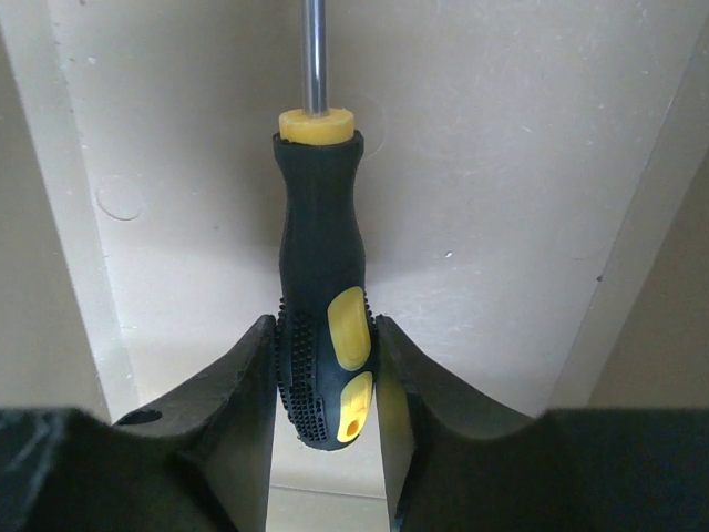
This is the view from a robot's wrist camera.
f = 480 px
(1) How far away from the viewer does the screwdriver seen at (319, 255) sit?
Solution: 4.6 inches
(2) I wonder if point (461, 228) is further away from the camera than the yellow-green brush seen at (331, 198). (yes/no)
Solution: not in the image
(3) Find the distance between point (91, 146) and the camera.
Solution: 5.6 inches
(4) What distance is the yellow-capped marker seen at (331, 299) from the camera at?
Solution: no yellow-capped marker in this image
